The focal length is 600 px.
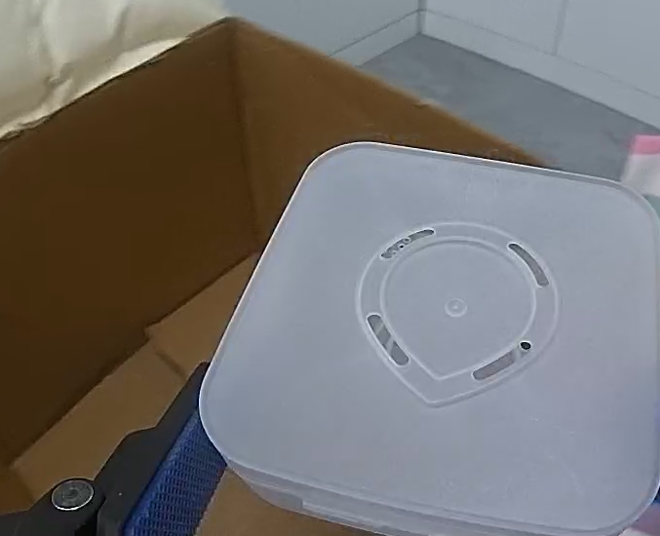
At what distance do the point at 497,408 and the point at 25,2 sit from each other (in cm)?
51.8

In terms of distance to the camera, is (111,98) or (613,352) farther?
(111,98)

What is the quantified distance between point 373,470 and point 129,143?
1.006ft

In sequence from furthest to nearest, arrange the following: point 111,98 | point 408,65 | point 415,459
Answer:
point 408,65 → point 111,98 → point 415,459

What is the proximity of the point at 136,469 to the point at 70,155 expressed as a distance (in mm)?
278

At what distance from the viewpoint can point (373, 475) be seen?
0.090 metres

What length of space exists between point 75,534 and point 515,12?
154.0 centimetres

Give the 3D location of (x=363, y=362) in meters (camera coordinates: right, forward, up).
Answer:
(0.005, 0.101, -0.016)

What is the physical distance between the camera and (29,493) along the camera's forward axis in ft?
1.210

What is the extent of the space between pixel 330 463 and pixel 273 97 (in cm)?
31.9

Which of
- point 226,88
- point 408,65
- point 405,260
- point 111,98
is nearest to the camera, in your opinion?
point 405,260

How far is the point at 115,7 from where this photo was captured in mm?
467

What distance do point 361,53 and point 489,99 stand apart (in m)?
0.364

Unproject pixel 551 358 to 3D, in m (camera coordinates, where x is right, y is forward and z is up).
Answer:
(0.037, 0.096, -0.016)

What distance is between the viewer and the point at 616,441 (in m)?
0.085

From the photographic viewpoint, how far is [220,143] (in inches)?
16.16

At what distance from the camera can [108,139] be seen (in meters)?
0.334

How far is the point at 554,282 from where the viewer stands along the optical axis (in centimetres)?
10.3

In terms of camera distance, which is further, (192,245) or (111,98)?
(192,245)

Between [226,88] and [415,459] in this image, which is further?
[226,88]

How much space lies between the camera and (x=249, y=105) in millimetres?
399

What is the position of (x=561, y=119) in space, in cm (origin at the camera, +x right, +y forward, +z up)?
(54.4, 131.3, 35.2)

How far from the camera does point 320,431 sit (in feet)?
0.313
